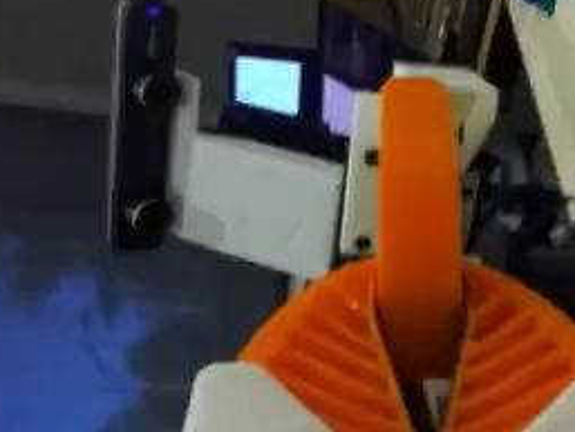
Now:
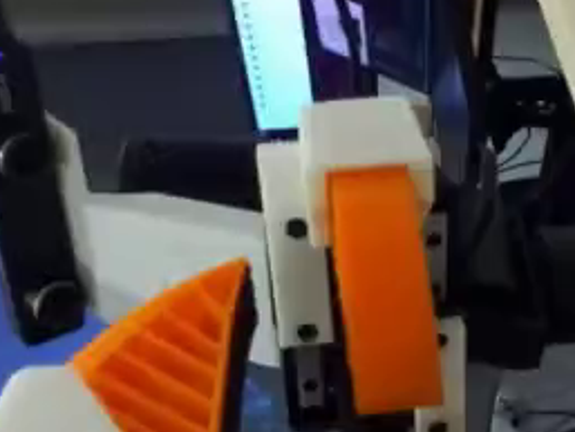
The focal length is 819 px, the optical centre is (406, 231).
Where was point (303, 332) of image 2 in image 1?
[359, 243]
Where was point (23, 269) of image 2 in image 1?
[133, 178]
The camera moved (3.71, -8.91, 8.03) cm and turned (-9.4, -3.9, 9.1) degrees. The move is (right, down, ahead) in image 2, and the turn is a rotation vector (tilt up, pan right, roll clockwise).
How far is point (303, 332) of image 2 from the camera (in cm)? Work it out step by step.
In image 1: (359, 243)
Lens distortion: small
Corrected for the turn = (359, 243) rotated by (9.4, 3.9, -9.1) degrees = (406, 111)
Parallax in y = 111 - 332 = -221 px
Pixels from centre = 111 - 231 = -120 px
Depth = (focal length × move down - pixels from centre × move ahead) / parallax = (819 × (-8.91) - (-120) × 8.03) / (-221) = (-7297.29 - (-963.6)) / (-221) = -6333.69 / (-221) = 28.7 cm
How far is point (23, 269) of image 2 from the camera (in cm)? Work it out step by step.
In image 1: (133, 178)
Lens distortion: small
Corrected for the turn = (133, 178) rotated by (9.4, 3.9, -9.1) degrees = (173, 83)
Parallax in y = 83 - 269 = -186 px
Pixels from centre = 83 - 231 = -148 px
Depth = (focal length × move down - pixels from centre × move ahead) / parallax = (819 × (-8.91) - (-148) × 8.03) / (-186) = (-7297.29 - (-1188.44)) / (-186) = -6108.85 / (-186) = 32.8 cm
